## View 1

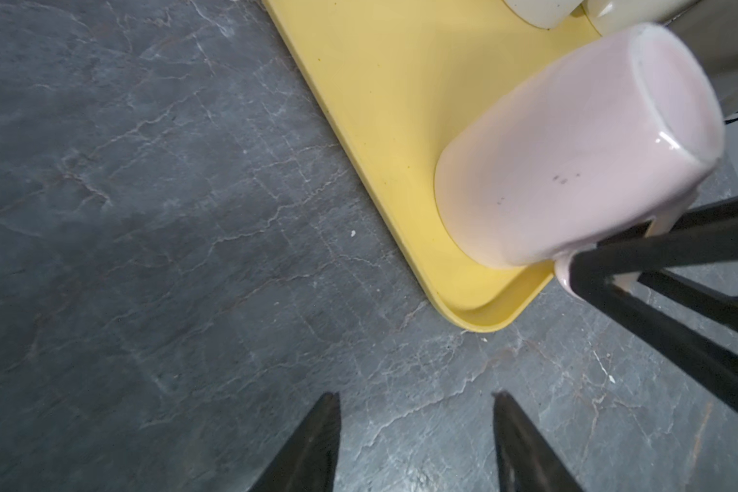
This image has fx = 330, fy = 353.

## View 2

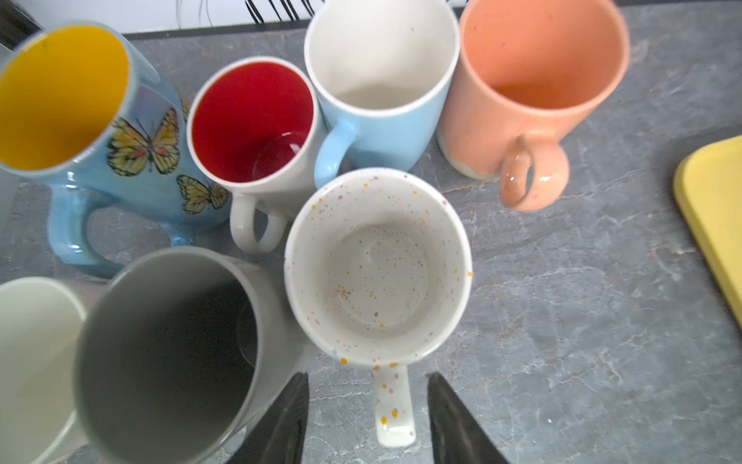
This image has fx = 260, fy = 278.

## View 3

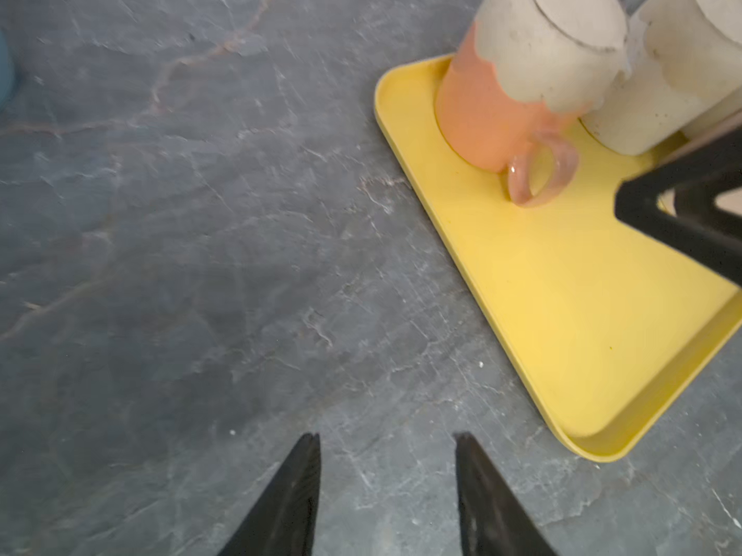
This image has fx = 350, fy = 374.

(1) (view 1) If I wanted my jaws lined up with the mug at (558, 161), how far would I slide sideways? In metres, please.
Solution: right 0.056
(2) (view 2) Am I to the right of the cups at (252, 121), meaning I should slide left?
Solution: Yes.
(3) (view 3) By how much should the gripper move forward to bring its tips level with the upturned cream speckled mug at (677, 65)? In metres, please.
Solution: 0.200
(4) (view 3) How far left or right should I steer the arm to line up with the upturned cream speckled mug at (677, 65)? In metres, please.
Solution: right 0.198
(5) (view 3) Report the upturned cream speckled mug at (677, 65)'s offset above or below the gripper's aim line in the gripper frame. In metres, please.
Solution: up 0.085
